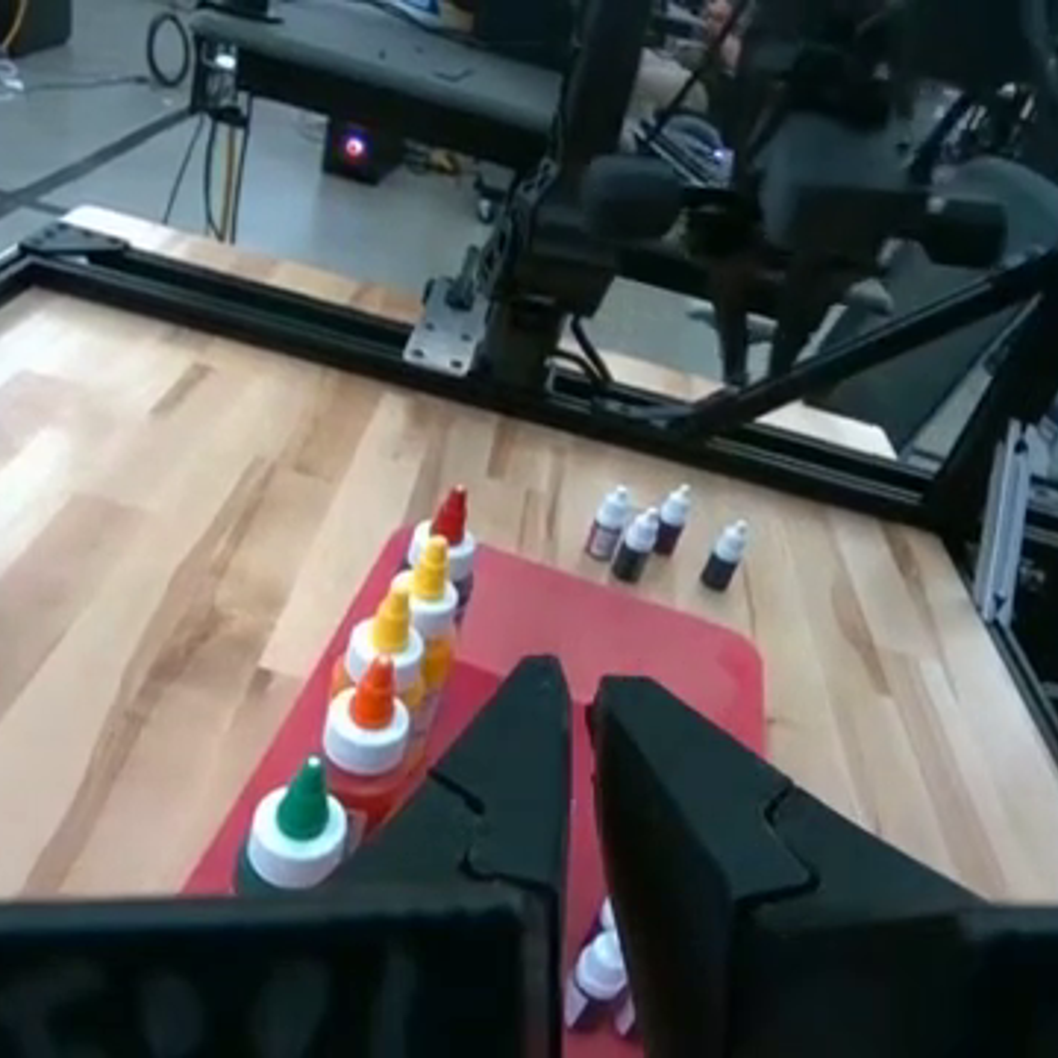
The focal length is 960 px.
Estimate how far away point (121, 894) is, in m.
0.344
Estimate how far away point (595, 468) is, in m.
0.699
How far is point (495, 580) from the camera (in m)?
0.540
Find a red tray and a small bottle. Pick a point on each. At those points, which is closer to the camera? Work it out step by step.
Red tray: pixel (545, 612), depth ~ 52.9 cm
Small bottle: pixel (298, 833), depth ~ 26.6 cm
Compare the depths: 26.6 < 52.9
Closer: small bottle
